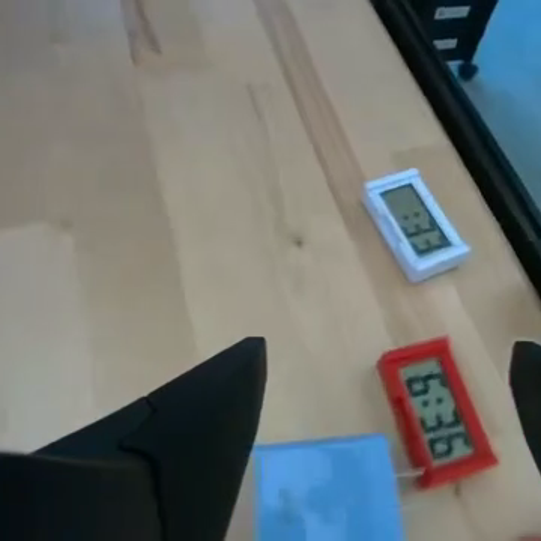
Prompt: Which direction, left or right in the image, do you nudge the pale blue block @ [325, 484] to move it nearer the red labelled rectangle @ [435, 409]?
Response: right

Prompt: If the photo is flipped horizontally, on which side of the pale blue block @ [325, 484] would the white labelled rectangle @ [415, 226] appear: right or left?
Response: left

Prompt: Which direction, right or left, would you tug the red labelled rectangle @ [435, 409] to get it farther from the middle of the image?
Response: right

